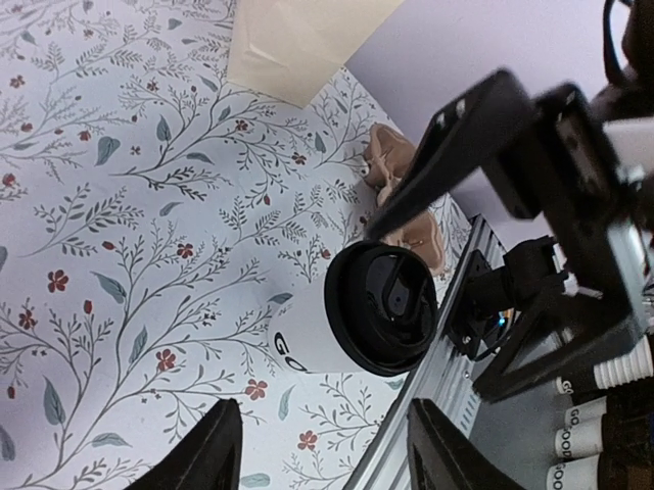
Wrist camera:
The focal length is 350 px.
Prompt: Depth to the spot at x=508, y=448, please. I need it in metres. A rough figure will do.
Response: 0.41 metres

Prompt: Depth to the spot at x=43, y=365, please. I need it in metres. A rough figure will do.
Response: 0.16 metres

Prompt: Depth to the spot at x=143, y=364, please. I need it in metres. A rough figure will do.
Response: 0.21 metres

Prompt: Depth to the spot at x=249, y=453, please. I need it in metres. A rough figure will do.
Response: 0.22 metres

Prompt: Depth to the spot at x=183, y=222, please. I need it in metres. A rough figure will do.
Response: 0.27 metres

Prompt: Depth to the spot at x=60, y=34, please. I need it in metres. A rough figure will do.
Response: 0.25 metres

